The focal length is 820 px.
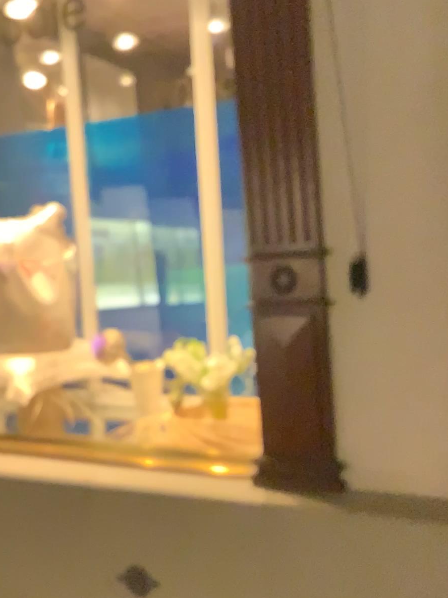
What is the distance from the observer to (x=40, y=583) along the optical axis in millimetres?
2983

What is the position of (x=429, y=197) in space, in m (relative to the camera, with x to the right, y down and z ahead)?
(0.57, -0.28, 2.27)

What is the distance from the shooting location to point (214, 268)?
3650 millimetres

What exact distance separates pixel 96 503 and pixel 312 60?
161cm

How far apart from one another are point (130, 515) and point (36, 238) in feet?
4.84

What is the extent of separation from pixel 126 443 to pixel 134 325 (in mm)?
860

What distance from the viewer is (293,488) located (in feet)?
8.36

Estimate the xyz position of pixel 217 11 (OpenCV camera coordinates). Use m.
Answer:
(-0.02, -1.18, 3.41)

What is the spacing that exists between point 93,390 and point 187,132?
123cm

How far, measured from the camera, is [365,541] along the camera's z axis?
2.32 m

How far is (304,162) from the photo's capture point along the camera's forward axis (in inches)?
96.9

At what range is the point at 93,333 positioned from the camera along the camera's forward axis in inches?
159

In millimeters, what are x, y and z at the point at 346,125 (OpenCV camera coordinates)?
(355, -503, 2391)

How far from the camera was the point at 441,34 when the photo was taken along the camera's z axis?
2.23m

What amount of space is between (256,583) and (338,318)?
2.81 feet

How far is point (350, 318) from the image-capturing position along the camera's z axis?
96.4 inches

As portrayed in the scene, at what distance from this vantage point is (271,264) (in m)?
2.53
